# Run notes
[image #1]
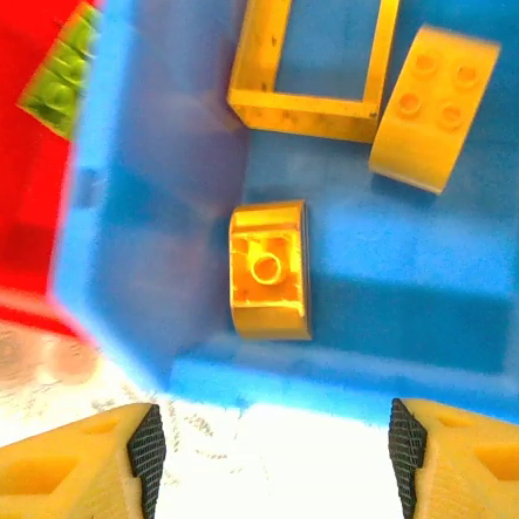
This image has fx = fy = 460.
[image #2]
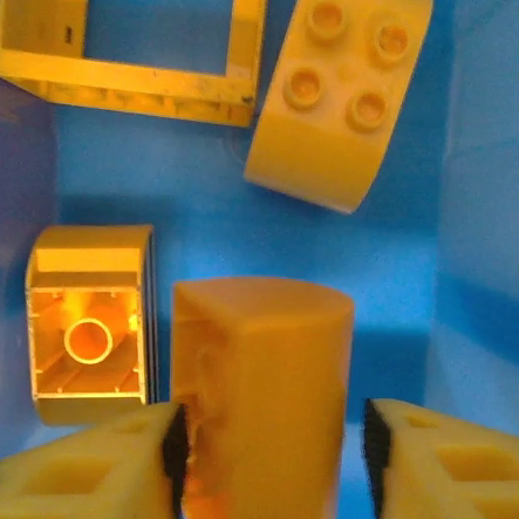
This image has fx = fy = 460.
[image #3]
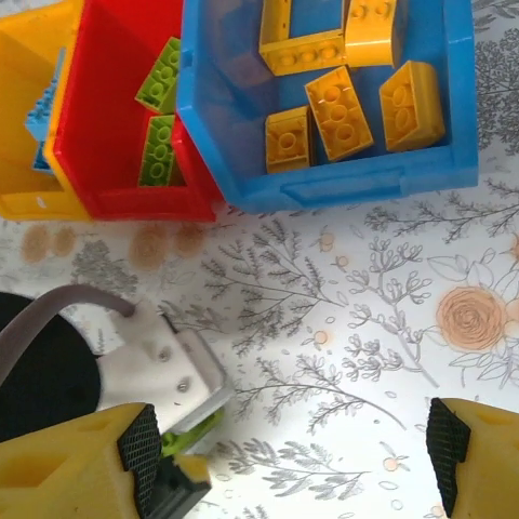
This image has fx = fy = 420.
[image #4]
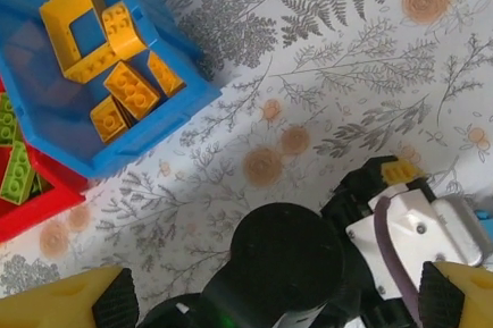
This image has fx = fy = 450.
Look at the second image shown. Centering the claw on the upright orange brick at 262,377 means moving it 0.3 cm to the left and 1.8 cm up.
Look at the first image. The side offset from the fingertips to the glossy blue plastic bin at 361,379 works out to 3.2 cm to the right.
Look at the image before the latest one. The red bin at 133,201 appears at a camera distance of 33.0 cm.
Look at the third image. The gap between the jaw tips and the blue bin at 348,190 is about 18.8 cm.
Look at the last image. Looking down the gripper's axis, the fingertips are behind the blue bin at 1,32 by 36.1 cm.
